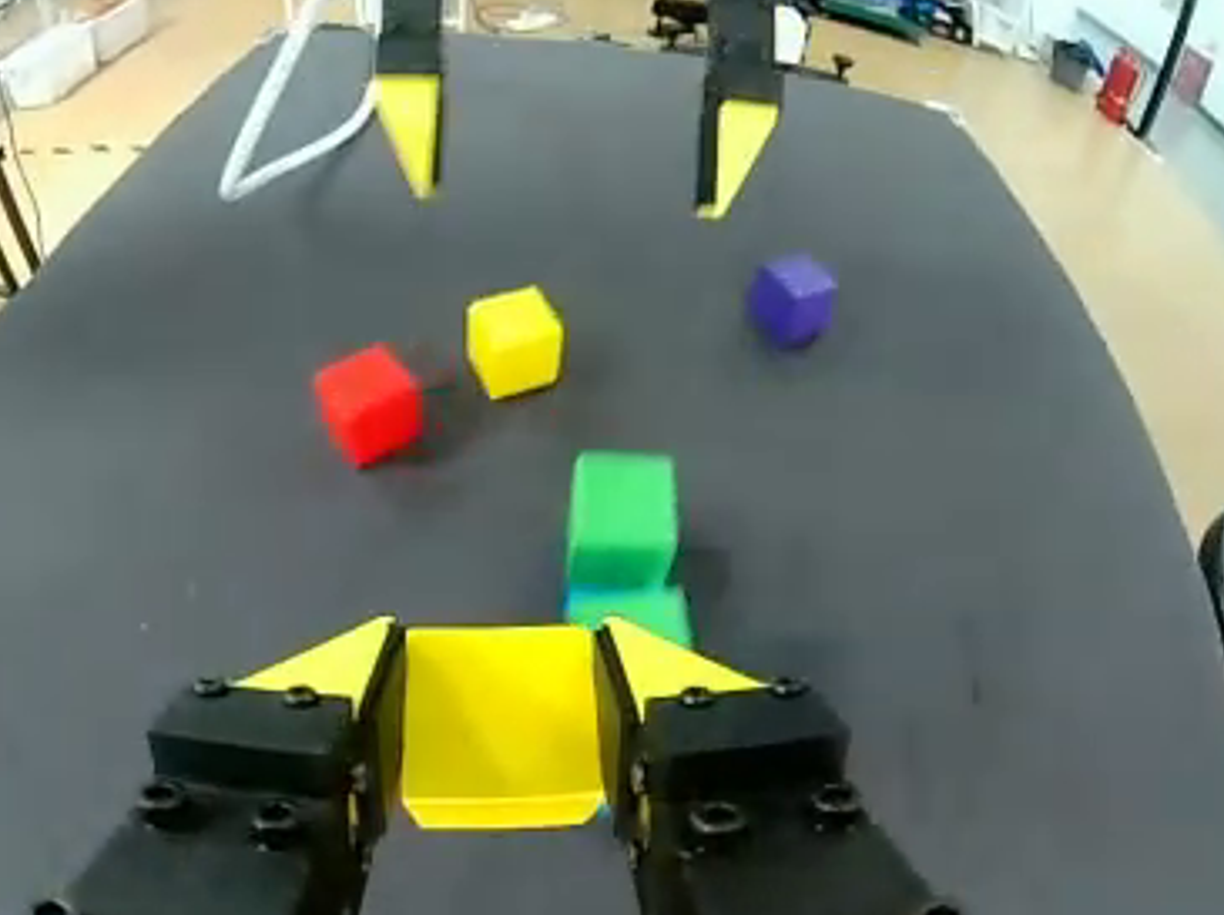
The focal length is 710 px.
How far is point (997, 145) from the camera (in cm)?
233.7
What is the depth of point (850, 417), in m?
0.304
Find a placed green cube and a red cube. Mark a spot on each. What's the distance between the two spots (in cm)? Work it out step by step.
Placed green cube: pixel (625, 531), depth ≈ 19.5 cm
Red cube: pixel (363, 393), depth ≈ 26.5 cm
Difference across the image ≈ 9.6 cm
Depth difference = 26.5 - 19.5 = 7.0 cm
Total distance = √(difference across the image² + depth difference²) = √(9.6² + 7.0²) = 11.9 cm
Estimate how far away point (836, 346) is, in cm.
33.6
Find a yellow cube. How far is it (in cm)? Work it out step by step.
Location: (514, 330)
Opposite edges: (503, 293), (527, 391)
Span in pixels = √((527 - 503)² + (391 - 293)²) = 101 px
True span ≈ 4.3 cm
Depth = focal length · true span / span in pixels = 710 · 4.3 / 101 = 30.2 cm
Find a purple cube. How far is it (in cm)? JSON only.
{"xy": [789, 296], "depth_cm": 32.1}
